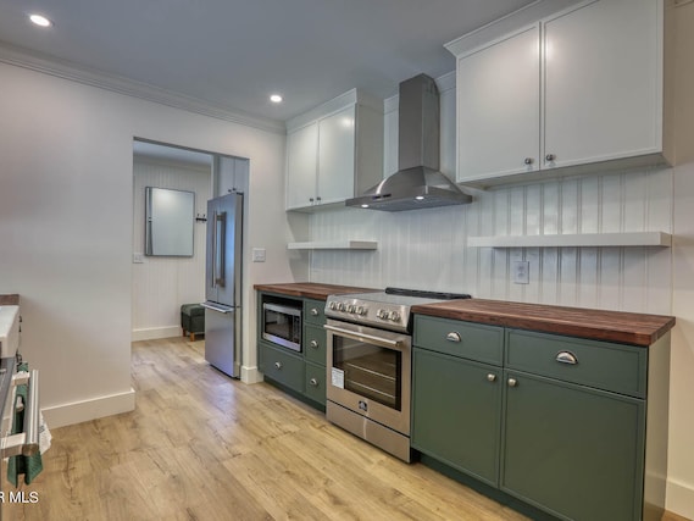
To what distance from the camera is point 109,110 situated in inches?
116

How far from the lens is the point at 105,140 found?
2.94m

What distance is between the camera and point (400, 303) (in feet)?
7.67

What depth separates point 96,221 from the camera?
2910 mm

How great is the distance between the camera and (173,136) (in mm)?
3247

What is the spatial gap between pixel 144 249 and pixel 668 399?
18.6 feet

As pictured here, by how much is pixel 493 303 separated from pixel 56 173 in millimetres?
2997

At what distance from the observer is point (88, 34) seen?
2.40 m

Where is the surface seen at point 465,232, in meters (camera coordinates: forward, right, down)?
(2.69, 0.82, -0.19)

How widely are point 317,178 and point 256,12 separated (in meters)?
1.52

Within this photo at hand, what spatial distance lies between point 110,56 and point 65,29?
31 centimetres

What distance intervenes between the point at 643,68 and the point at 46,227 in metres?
3.52

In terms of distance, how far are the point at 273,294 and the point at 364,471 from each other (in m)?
1.74

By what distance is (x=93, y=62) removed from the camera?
275cm

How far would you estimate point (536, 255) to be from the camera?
2307 mm

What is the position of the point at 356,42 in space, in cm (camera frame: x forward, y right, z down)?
(239, 6, -133)

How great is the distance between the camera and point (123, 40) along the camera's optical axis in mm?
2451

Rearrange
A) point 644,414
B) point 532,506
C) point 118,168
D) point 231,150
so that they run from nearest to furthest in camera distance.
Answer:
point 644,414, point 532,506, point 118,168, point 231,150

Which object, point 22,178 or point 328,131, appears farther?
point 328,131

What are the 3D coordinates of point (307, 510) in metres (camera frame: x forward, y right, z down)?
(1.88, -0.18, 1.19)

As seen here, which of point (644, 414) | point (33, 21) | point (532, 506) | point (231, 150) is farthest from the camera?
point (231, 150)

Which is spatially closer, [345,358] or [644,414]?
[644,414]

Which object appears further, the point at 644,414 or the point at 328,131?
the point at 328,131
